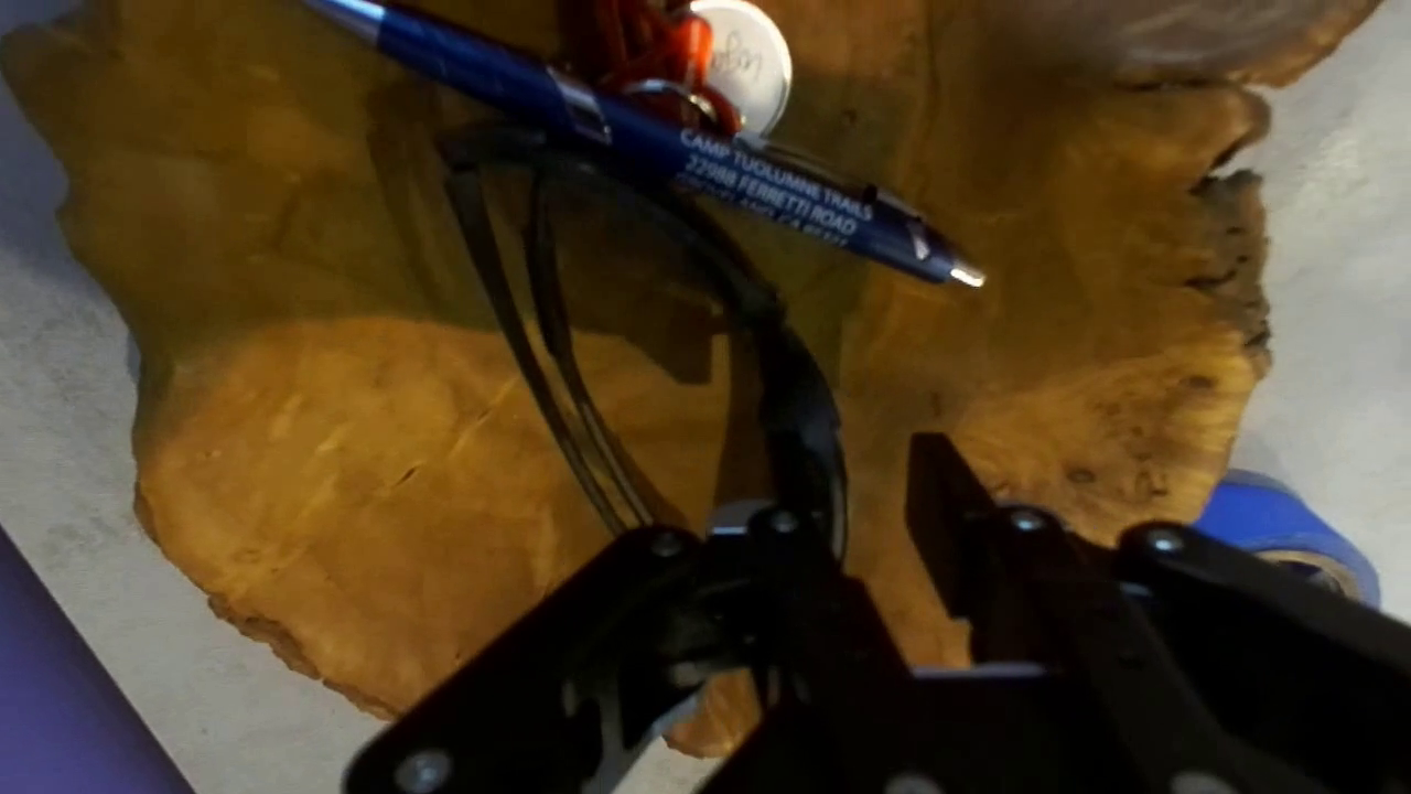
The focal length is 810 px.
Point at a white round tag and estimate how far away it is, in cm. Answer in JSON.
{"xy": [749, 66], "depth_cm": 16.4}
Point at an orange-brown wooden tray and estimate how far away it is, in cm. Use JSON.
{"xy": [331, 463], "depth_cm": 18.7}
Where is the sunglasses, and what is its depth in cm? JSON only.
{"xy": [798, 397], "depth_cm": 17.0}
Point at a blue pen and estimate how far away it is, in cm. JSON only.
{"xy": [650, 138], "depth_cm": 15.4}
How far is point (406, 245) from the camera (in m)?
0.177
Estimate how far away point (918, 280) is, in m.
0.189
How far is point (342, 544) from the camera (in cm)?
19.5
